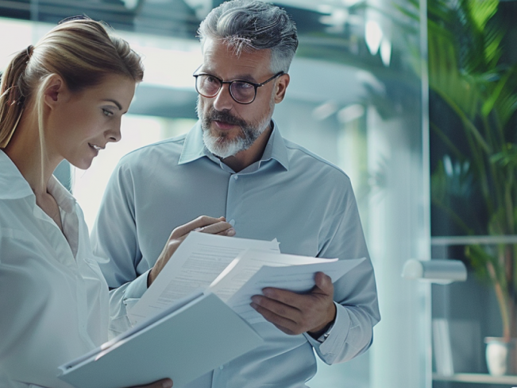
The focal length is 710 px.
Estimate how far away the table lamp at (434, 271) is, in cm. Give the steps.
Opposite edges: (401, 271), (467, 272)
Real size ≈ 28.1 cm
Apparent size = sqrt((467 - 401)^2 + (272 - 271)^2) = 66 px
Distance from the camera = focal length * real size / apparent size = 710 * 28.1 / 66 = 302.3 cm
